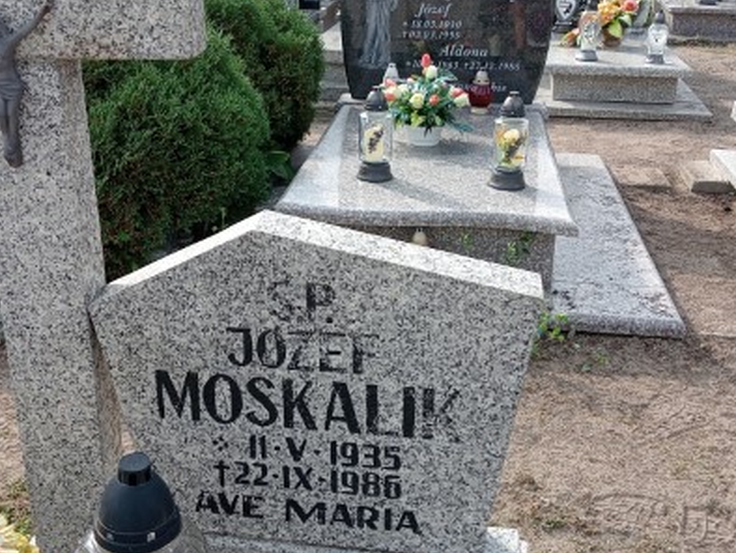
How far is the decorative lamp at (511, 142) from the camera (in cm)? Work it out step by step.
Endpoints: (513, 92), (507, 191)
Real size ~ 35.5 cm
Size in pixels = sqrt((513 - 507)**2 + (191 - 92)**2) = 99 px
Focal length ~ 960 px
Depth = focal length * real size / size in pixels = 960 * 35.5 / 99 = 344.2 cm
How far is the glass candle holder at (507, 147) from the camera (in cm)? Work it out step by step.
Endpoints: (513, 92), (507, 190)
Real size ~ 35.4 cm
Size in pixels = sqrt((513 - 507)**2 + (190 - 92)**2) = 98 px
Depth = focal length * real size / size in pixels = 960 * 35.4 / 98 = 346.8 cm
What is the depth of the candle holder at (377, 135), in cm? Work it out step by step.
Endpoints: (375, 87), (375, 183)
Real size ~ 35.2 cm
Size in pixels = 183 - 87 = 96 px
Depth = focal length * real size / size in pixels = 960 * 35.2 / 96 = 352.0 cm
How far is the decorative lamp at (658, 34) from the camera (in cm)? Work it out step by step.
Endpoints: (660, 11), (653, 64)
Real size ~ 36.0 cm
Size in pixels = sqrt((660 - 653)**2 + (64 - 11)**2) = 53 px
Depth = focal length * real size / size in pixels = 960 * 36.0 / 53 = 652.1 cm
